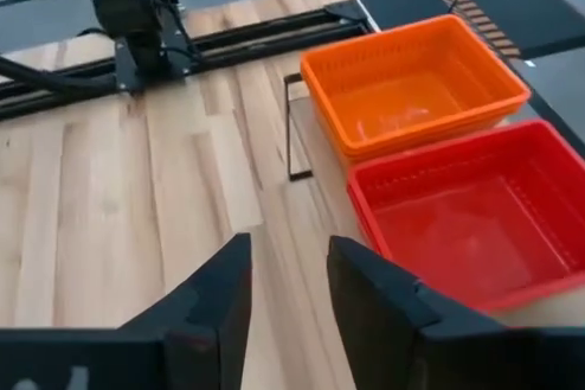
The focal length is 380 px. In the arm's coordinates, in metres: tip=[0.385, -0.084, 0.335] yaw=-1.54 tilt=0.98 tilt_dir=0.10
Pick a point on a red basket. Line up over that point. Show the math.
Red basket: at (474, 222)
Spot straight below the gripper: below the picture
Error right in the picture ~ 0.154 m
Error up in the picture ~ 0.111 m
Picture right, in the arm's axes = (cos(yaw), sin(yaw)) = (cos(-1.54), sin(-1.54)) = (0.031, -1.000)
Picture up, in the arm's axes = (-sin(yaw), cos(yaw)) = (1.000, 0.031)
Move = error right * picture right + error up * picture up = 0.154 * (0.031, -1.000) + 0.111 * (1.000, 0.031) = (0.116, -0.151) m
New position = tip + move = (0.385, -0.084) + (0.116, -0.151) = (0.501, -0.235) m
Distance to move = sqrt(0.116**2 + (-0.151)**2) = 0.190 m
Lined up already (within 0.02 m)? 0.190 >= 0.02, so no
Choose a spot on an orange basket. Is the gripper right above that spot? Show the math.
Orange basket: at (416, 78)
Spot straight below the gripper: below the picture
Error right in the picture ~ 0.142 m
Error up in the picture ~ 0.282 m
Picture right, in the arm's axes = (cos(yaw), sin(yaw)) = (cos(-1.54), sin(-1.54)) = (0.031, -1.000)
Picture up, in the arm's axes = (-sin(yaw), cos(yaw)) = (1.000, 0.031)
Move = error right * picture right + error up * picture up = 0.142 * (0.031, -1.000) + 0.282 * (1.000, 0.031) = (0.286, -0.133) m
New position = tip + move = (0.385, -0.084) + (0.286, -0.133) = (0.671, -0.217) m
Distance to move = sqrt(0.286**2 + (-0.133)**2) = 0.315 m
Lined up (within 0.02 m)? 0.315 >= 0.02, so no
